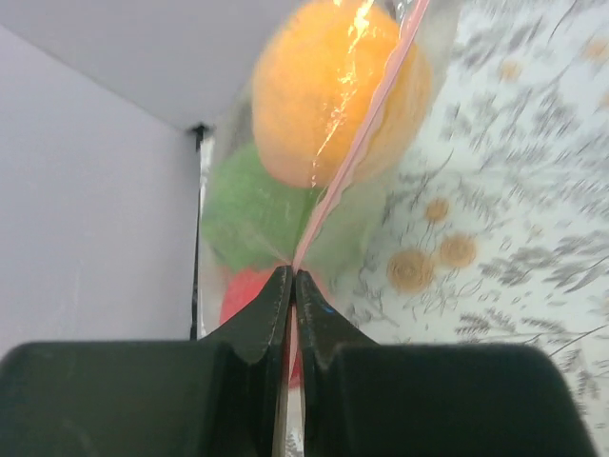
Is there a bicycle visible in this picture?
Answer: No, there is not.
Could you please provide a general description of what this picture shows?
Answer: A clear plastic bag with a pink edge, containing rounded orange, green and red items, is positioned at the tips of a dark gripper.
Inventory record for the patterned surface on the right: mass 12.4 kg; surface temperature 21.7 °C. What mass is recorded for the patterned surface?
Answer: 12.4 kg
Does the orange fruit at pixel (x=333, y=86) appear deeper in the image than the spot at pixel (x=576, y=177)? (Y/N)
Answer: N.
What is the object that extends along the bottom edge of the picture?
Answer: It is a black gripper with two jaws.
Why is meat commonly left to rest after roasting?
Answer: Resting allows the juices to redistribute, so that the meat remains moist when it is carved.
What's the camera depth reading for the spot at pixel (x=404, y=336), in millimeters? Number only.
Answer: 300
